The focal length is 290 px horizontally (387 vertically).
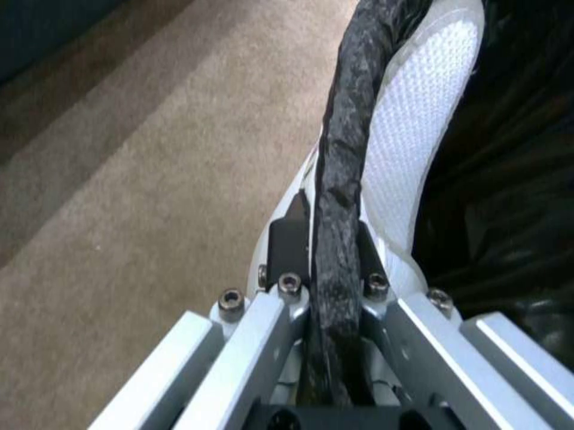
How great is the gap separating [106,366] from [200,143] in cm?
32.3

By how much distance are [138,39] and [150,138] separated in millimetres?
230

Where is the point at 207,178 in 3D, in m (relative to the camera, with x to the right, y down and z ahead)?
(-0.147, -0.051, 0.542)

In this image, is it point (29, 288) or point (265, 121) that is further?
point (265, 121)

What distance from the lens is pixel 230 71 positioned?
66.7cm

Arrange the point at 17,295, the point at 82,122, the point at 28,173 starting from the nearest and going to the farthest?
the point at 17,295, the point at 28,173, the point at 82,122

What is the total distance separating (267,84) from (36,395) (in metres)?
0.57

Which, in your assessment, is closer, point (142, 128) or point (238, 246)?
point (238, 246)

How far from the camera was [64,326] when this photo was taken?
1.322 feet

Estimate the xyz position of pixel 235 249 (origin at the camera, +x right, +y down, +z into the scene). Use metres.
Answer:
(-0.087, 0.045, 0.499)

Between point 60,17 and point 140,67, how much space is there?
0.825 feet

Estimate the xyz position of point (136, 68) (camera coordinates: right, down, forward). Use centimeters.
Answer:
(-32.1, -23.4, 62.0)

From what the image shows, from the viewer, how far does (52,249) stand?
0.44 metres

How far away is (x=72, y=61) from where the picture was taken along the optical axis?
0.60 metres

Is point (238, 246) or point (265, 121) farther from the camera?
point (265, 121)

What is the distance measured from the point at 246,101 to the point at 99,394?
1.547 feet

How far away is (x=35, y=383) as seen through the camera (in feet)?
1.22

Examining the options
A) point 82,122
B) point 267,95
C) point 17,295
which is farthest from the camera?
point 267,95

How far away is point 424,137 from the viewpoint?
16.5 cm

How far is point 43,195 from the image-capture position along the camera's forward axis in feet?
1.55

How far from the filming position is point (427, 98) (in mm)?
154

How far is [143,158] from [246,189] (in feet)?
0.63

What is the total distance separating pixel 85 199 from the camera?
0.48 meters
